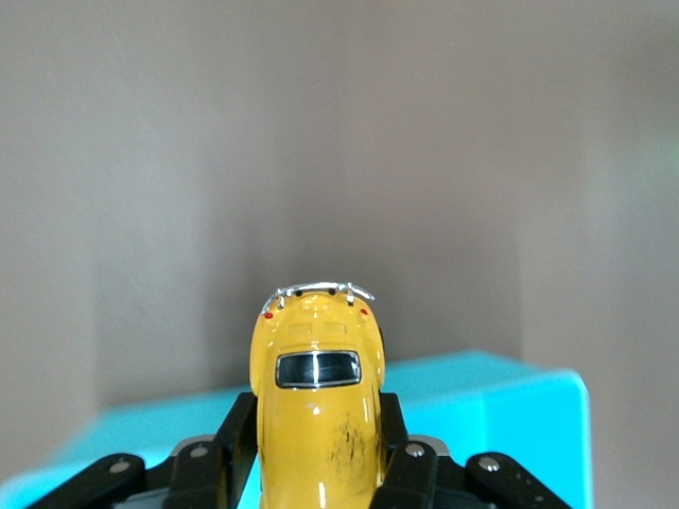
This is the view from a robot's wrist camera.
In three-dimensional space, how far apart are the point at [178, 248] and the yellow beetle car at [317, 409]?
8.0 inches

Between the point at [134, 157] and the point at [622, 317], how far is it?
17.5 inches

Which of these is closer to the viewer: the yellow beetle car at [317, 409] or the point at [178, 248]?
the yellow beetle car at [317, 409]

